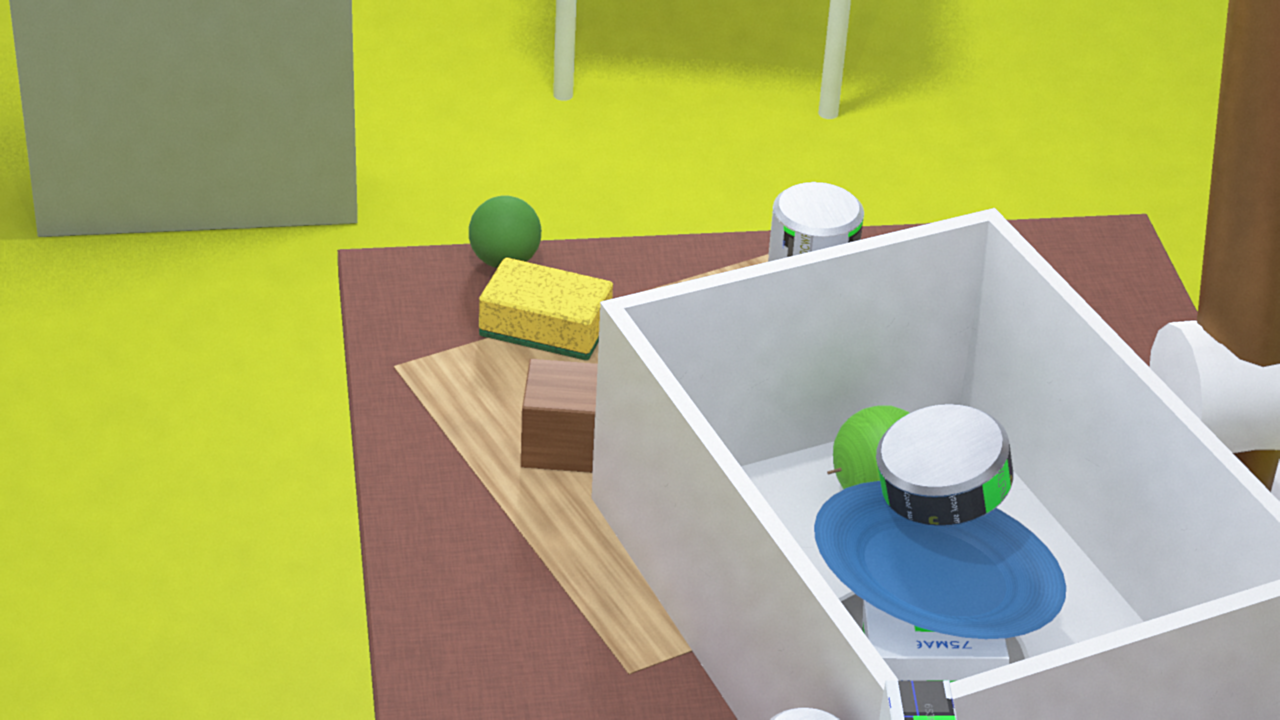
Work out how far the can at (945,465) is from the camera's viewpoint. 160 cm
At what distance from the camera does the sponge at (543,308) appear? 187 cm
Of the two, the plate at (941,567) and the ball at (504,230), which is closest to the camera? The plate
For this image, determine the depth of pixel (904,718). 133 cm
Which one is less deep in the scene, pixel (271,522) or pixel (1086,314)? Pixel (1086,314)
In this picture, how far from the camera is pixel (277,666)? 271 cm
Depth to pixel (891,64), please. 374 cm
How much distance separates the camera from pixel (735,23)? 381 cm
